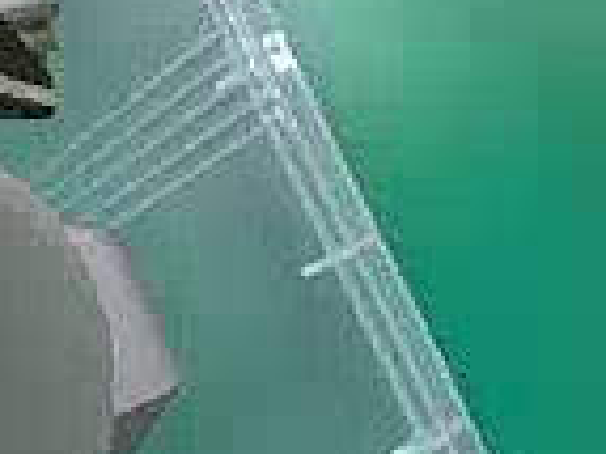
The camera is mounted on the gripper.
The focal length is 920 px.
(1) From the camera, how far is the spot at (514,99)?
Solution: 22.3 inches
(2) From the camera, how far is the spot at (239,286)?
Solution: 9.2 inches
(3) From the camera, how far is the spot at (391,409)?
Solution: 8.4 inches
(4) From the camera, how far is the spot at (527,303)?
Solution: 19.5 inches
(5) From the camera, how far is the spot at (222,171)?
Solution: 8.9 inches
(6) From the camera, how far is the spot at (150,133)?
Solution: 9.4 inches
